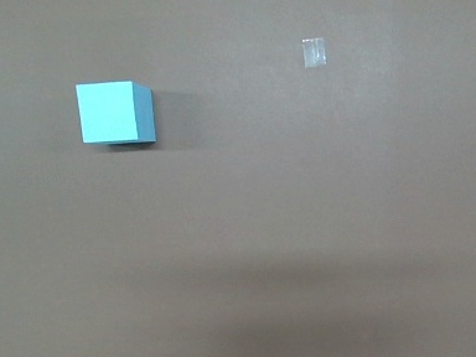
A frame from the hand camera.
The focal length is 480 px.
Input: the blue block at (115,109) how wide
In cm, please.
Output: About 7.6 centimeters
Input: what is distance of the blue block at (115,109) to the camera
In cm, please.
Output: About 49.8 centimeters
